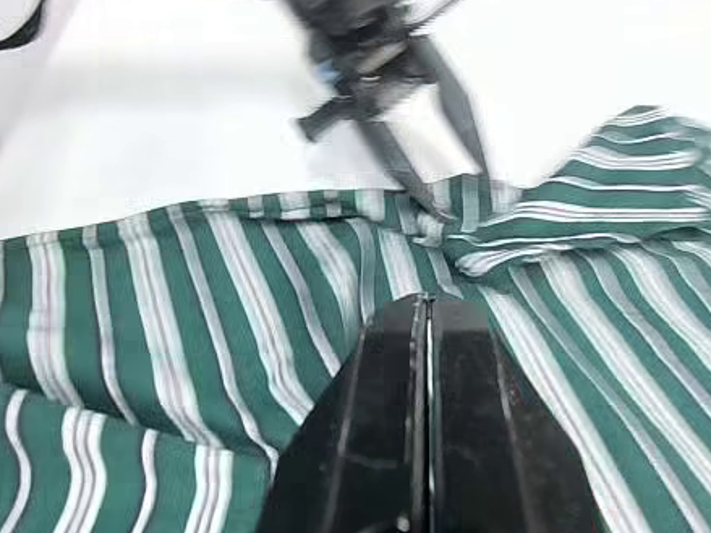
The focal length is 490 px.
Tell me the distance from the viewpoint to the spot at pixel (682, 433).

17.8 cm.

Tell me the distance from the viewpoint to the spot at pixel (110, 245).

27.4 cm.

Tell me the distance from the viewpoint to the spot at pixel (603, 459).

17.2 cm.

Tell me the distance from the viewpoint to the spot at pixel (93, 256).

26.8 cm.

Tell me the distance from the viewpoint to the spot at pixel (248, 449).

18.8 cm.

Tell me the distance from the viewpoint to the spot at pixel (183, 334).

23.0 cm.

